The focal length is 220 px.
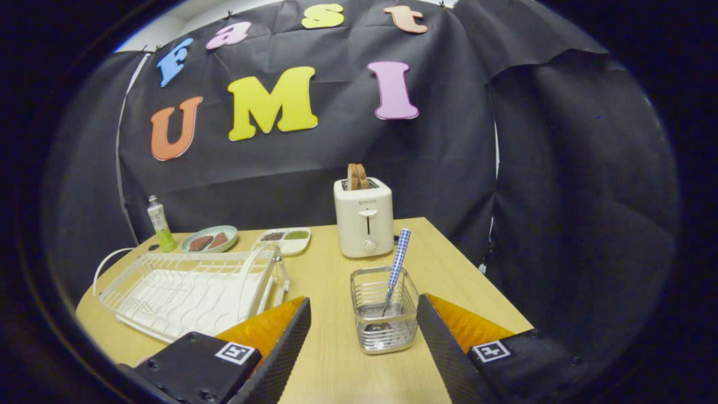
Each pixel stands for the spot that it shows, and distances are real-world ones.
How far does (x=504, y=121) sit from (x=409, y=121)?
386 mm

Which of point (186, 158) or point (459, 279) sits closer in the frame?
point (459, 279)

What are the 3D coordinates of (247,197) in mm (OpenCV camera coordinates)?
(-403, -25, 708)

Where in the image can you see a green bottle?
(160,223)

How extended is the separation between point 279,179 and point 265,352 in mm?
701

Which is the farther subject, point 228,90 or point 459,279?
point 228,90

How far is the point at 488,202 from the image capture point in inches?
30.94

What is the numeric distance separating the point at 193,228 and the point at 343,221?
2.381ft

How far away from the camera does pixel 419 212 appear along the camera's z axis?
777 mm

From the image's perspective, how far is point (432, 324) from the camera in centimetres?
10.1

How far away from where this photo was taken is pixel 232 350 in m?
0.057

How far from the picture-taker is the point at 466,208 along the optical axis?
2.540 feet

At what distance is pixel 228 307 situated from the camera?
279mm

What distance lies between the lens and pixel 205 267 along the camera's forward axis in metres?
0.408

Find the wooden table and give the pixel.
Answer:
[332,378]

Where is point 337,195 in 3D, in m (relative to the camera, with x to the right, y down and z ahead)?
(-0.044, -0.014, 0.437)

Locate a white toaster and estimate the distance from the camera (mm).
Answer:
[364, 217], 423 mm

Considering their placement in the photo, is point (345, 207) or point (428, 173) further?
point (428, 173)

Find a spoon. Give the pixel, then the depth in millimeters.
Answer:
(397, 260), 256 millimeters

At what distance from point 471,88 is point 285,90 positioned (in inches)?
28.44

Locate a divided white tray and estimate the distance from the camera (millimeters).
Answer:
(284,238), 567 millimeters

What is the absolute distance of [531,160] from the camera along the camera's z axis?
0.536 m

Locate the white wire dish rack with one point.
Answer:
[188, 294]
